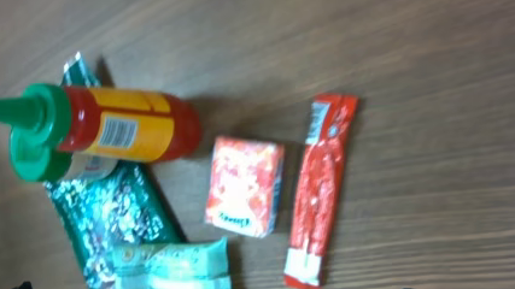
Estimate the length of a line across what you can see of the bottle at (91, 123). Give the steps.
Actual size ≈ 17.1 cm
Edges: (10, 137), (191, 106)
Size in the image = √((191 - 10)² + (137 - 106)²) = 184 px
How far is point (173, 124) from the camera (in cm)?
31.5
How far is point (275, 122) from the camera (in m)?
0.322
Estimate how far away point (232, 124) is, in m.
0.343
